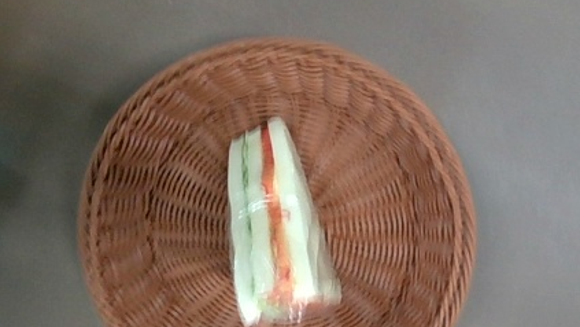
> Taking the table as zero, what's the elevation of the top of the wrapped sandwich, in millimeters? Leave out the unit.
130
